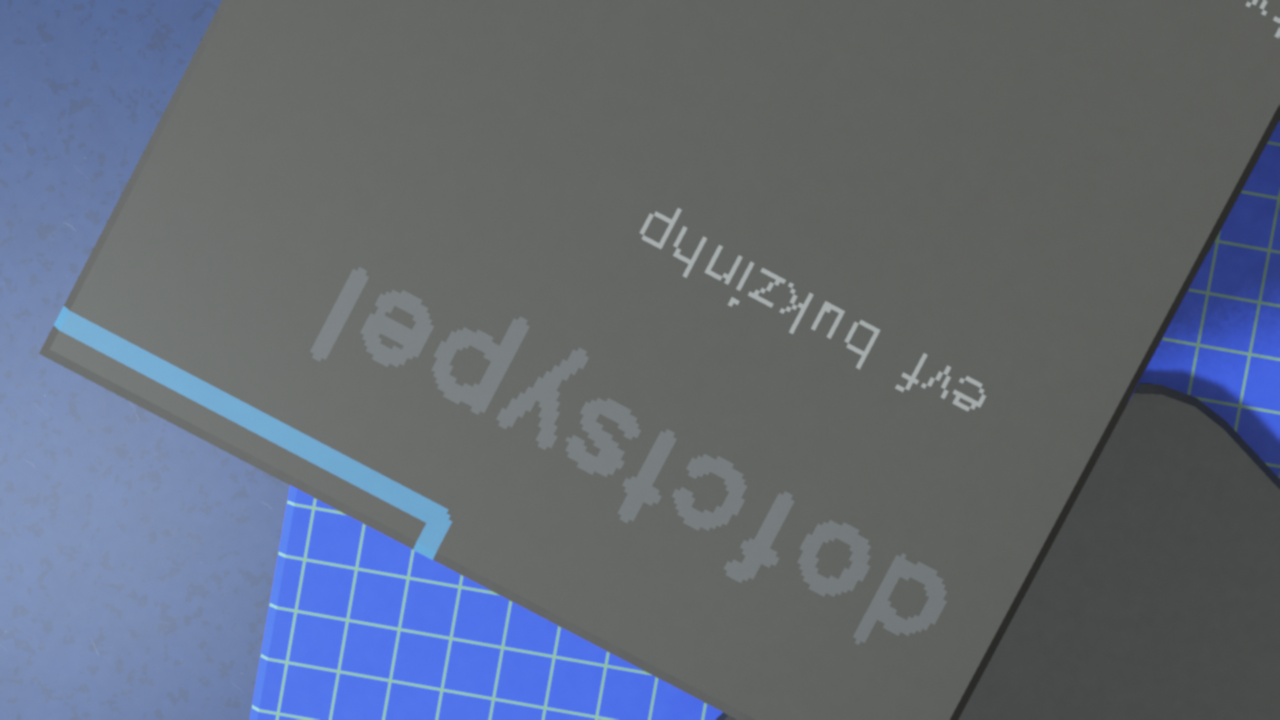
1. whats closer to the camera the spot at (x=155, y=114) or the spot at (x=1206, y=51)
That's the spot at (x=1206, y=51).
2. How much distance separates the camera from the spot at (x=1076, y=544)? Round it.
It's about 0.32 metres away.
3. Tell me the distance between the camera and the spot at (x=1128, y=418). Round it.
Estimated at 0.32 metres.
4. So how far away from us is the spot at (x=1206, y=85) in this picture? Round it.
Roughly 0.11 metres from the viewpoint.
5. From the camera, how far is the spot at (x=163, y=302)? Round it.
0.11 metres or so.
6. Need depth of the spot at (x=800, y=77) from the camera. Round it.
Somewhere near 0.11 metres.
